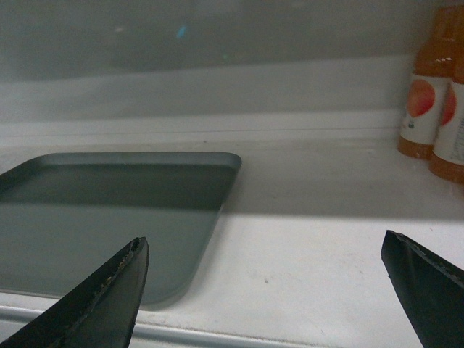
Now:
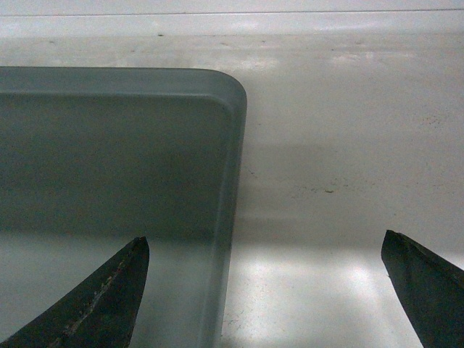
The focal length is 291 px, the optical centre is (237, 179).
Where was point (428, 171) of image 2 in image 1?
[325, 192]
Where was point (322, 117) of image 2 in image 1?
[282, 174]
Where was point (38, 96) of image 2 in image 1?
[145, 167]
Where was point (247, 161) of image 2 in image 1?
[243, 189]
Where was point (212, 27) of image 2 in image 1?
[232, 137]
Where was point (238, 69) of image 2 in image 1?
[244, 155]
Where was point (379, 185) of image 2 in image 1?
[300, 196]
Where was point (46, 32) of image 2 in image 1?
[146, 141]
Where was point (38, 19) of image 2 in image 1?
[145, 135]
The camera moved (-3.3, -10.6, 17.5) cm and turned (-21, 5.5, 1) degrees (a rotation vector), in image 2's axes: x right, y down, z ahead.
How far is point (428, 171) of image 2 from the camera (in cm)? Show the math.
Match in image 1: (325, 192)
Lens distortion: small
With the camera's turn undone = (325, 192) rotated by (21, -5.5, -1) degrees = (298, 82)
Disparity in x = 298 - 428 = -130 px
Pixels from centre = 298 - 237 = 61 px
Depth = (focal length * move right - pixels from centre * move ahead) / disparity = (291 * (-3.3) - 61 * 17.5) / (-130) = (-960.3 - 1067.5) / (-130) = -2027.8 / (-130) = 15.6 cm
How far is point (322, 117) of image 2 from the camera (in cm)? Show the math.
Match in image 1: (282, 174)
Lens distortion: small
With the camera's turn undone = (282, 174) rotated by (21, -5.5, -1) degrees = (255, 61)
Disparity in x = 255 - 322 = -67 px
Pixels from centre = 255 - 237 = 18 px
Depth = (focal length * move right - pixels from centre * move ahead) / disparity = (291 * (-3.3) - 18 * 17.5) / (-67) = (-960.3 - 315) / (-67) = -1275.3 / (-67) = 19.0 cm
